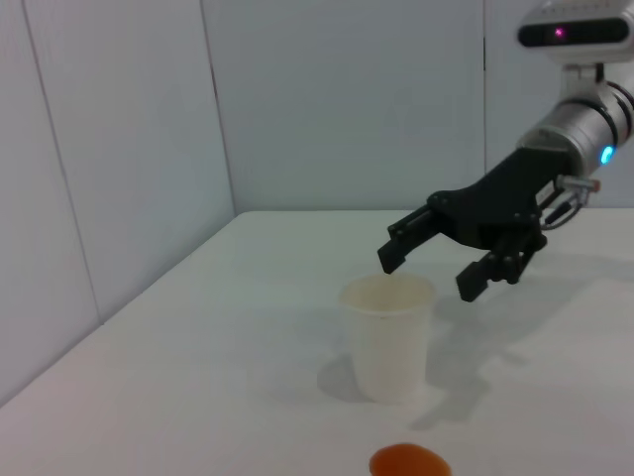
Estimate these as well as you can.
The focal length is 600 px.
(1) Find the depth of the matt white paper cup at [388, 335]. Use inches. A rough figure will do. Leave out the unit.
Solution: 17
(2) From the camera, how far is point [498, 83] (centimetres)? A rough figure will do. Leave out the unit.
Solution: 80
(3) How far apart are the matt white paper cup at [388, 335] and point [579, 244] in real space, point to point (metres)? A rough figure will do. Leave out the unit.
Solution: 0.41
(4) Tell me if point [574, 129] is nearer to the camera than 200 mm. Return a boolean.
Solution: false
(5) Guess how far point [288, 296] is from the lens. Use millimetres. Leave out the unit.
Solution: 654
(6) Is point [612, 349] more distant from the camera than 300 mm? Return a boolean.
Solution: true
